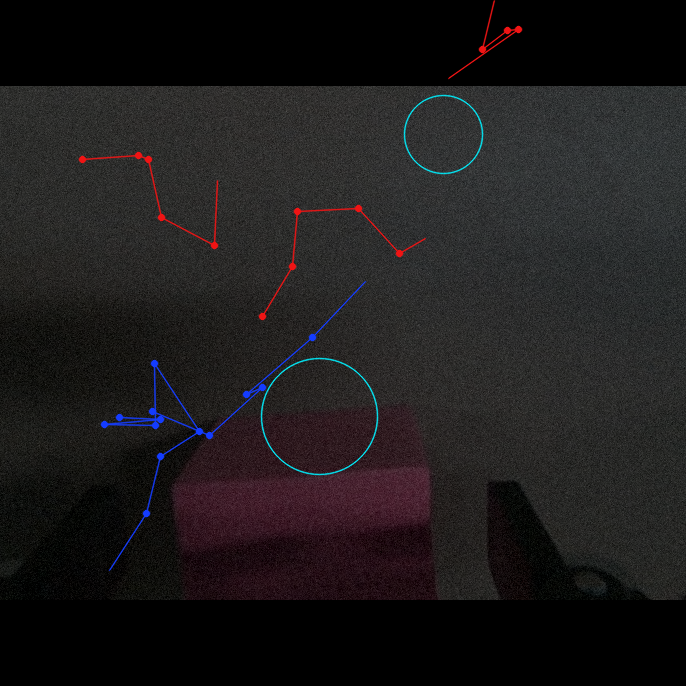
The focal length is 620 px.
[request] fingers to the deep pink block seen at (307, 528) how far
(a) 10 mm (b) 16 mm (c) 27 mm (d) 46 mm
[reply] c
